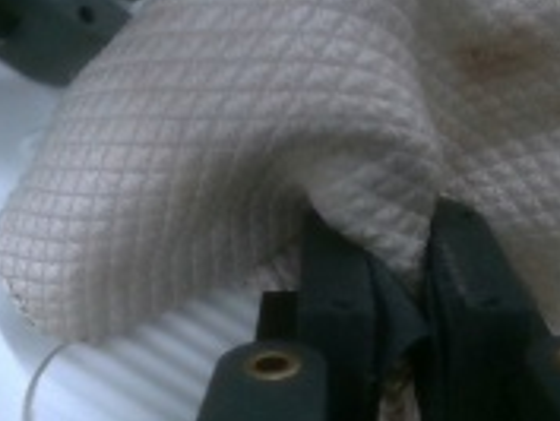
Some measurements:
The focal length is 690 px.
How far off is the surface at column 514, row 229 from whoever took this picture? 8.8 centimetres
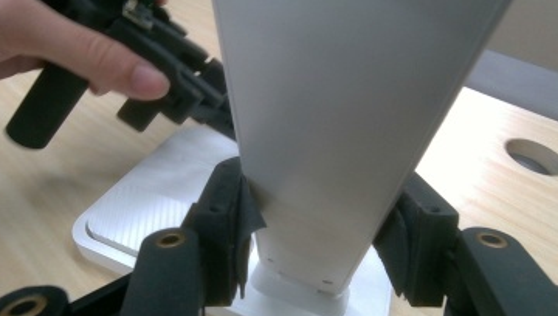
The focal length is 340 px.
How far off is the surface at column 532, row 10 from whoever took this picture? 119.0 centimetres
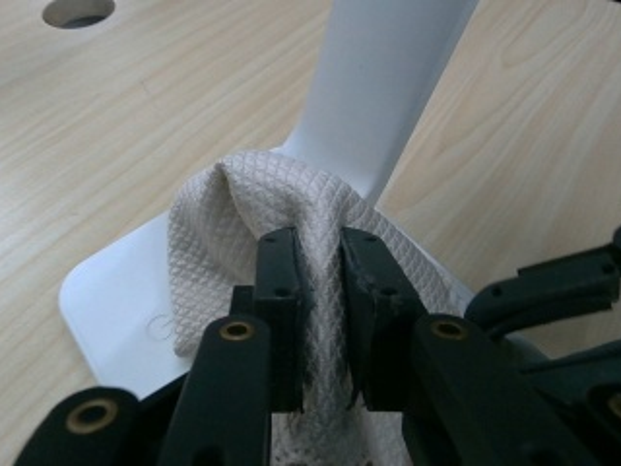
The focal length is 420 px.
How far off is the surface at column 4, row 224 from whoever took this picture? 18.1 centimetres
